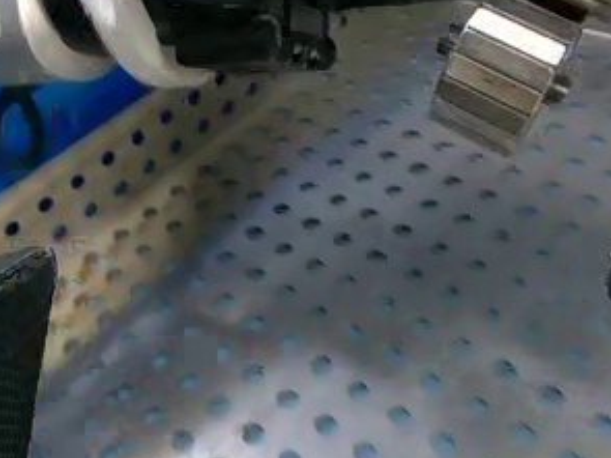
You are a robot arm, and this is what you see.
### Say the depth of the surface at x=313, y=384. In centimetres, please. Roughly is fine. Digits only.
25

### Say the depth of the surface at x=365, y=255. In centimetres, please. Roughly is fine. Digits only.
28

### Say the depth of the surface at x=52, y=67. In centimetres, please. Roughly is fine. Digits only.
22

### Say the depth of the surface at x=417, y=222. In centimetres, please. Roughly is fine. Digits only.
29

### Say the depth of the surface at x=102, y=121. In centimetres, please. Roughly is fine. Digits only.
29

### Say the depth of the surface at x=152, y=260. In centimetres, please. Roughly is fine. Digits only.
30

